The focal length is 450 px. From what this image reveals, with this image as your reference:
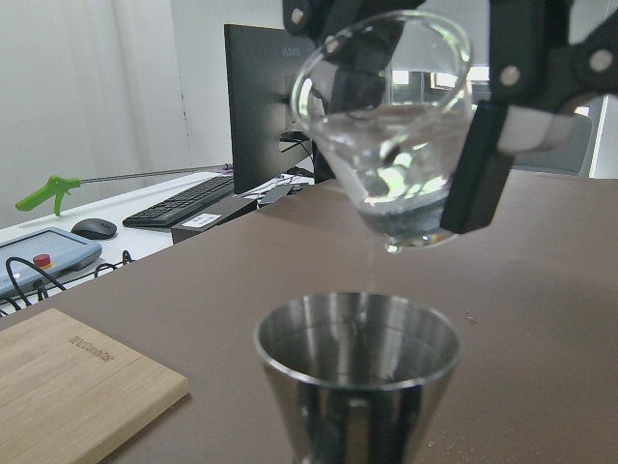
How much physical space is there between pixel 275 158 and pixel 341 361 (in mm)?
844

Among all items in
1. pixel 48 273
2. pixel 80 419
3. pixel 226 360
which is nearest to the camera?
pixel 80 419

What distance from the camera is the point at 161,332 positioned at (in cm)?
51.4

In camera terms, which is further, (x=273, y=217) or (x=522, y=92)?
(x=273, y=217)

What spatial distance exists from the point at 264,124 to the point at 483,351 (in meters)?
0.672

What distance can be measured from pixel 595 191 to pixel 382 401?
39.33 inches

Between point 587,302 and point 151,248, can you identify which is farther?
point 151,248

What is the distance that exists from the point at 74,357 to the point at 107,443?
0.128 meters

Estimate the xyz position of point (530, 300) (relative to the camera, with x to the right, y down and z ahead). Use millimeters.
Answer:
(272, 81, 553)

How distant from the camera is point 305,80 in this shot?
0.142 metres

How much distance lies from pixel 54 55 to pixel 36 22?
0.548ft

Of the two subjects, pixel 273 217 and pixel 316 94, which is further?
pixel 273 217

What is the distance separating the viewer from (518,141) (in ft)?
0.395

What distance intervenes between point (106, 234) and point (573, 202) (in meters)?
1.017

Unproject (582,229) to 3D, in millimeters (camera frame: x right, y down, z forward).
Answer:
(463, -8, 760)

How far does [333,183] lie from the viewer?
108.9 cm

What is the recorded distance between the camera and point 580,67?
105 mm

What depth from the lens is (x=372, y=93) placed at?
0.135 metres

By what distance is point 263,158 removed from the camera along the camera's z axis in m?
0.980

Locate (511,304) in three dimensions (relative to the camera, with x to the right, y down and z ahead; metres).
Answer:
(0.246, 0.085, 0.547)

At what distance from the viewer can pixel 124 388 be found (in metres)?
0.404

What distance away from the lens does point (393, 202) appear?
0.474 ft

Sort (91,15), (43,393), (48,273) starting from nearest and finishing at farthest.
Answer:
(43,393)
(48,273)
(91,15)
